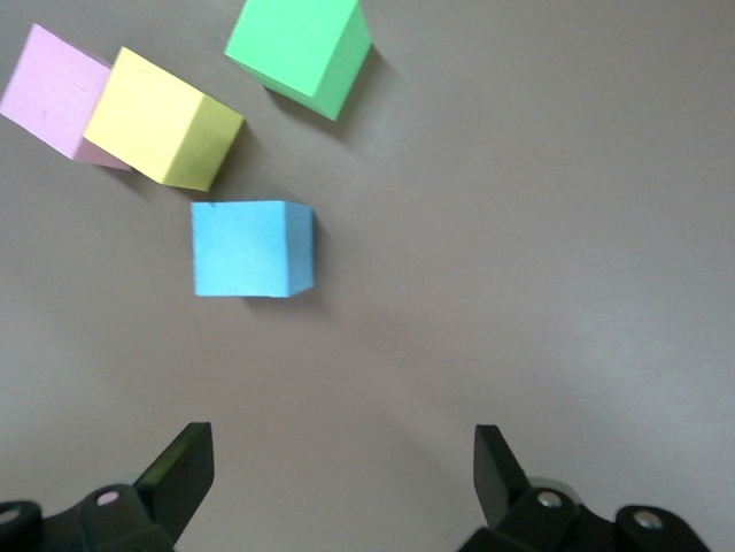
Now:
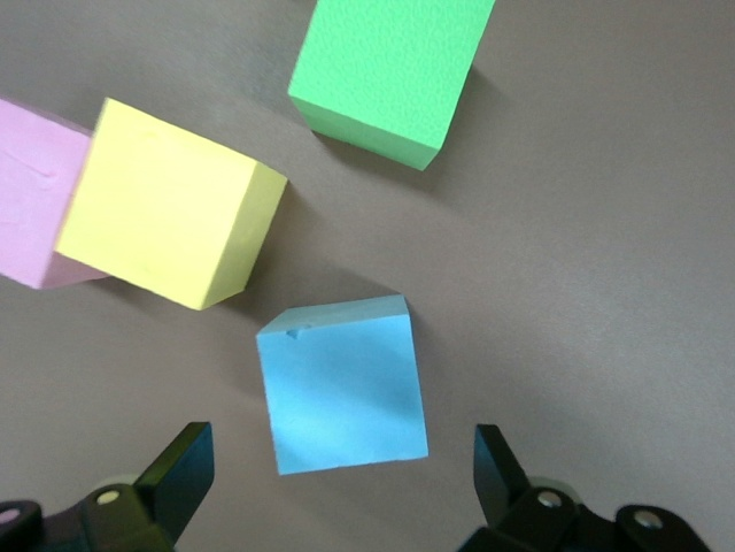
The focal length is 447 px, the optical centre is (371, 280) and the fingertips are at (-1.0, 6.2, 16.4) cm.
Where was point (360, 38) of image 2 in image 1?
[271, 23]
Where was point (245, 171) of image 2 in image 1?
[195, 100]
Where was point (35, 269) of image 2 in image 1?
[71, 147]
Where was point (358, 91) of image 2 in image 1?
[265, 55]
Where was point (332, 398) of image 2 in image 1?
[232, 249]
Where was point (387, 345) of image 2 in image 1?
[268, 218]
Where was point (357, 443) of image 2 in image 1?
[244, 280]
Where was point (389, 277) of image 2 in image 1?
[305, 194]
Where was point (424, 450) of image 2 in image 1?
[285, 291]
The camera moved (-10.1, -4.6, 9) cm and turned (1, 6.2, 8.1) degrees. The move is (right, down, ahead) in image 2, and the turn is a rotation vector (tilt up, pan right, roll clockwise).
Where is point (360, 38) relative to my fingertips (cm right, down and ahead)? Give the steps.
Match in image 1: (271, 23)
Lens distortion: small
Corrected for the turn = (271, 23) rotated by (-1, -6.2, -8.1) degrees = (184, 45)
Disparity in x = 184 - 360 = -176 px
Pixels from centre = 184 - 371 = -187 px
Depth = (focal length * move right - pixels from centre * move ahead) / disparity = (447 * (-10.1) - (-187) * 9) / (-176) = (-4514.7 - (-1683)) / (-176) = -2831.7 / (-176) = 16.1 cm
Right of the camera = (x - centre x) * depth / focal length = (360 - 371) * 16.1 / 447 = -0.4 cm
Down from the camera = (y - centre y) * depth / focal length = (38 - 280) * 16.1 / 447 = -8.7 cm
Offset = (right, down, depth) - fingertips = (-0.4, -8.7, 16.1) - (-1.0, 6.2, 16.4) = (0.6, -14.9, -0.3) cm
Between the fingers? no
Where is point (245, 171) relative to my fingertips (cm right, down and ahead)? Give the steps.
Match in image 1: (195, 100)
Lens distortion: small
Corrected for the turn = (195, 100) rotated by (-1, -6.2, -8.1) degrees = (113, 131)
Disparity in x = 113 - 245 = -132 px
Pixels from centre = 113 - 371 = -258 px
Depth = (focal length * move right - pixels from centre * move ahead) / disparity = (447 * (-10.1) - (-258) * 9) / (-132) = (-4514.7 - (-2322)) / (-132) = -2192.7 / (-132) = 16.6 cm
Right of the camera = (x - centre x) * depth / focal length = (245 - 371) * 16.6 / 447 = -4.7 cm
Down from the camera = (y - centre y) * depth / focal length = (171 - 280) * 16.6 / 447 = -4.0 cm
Offset = (right, down, depth) - fingertips = (-4.7, -4.0, 16.6) - (-1.0, 6.2, 16.4) = (-3.7, -10.2, 0.2) cm
Between the fingers? no
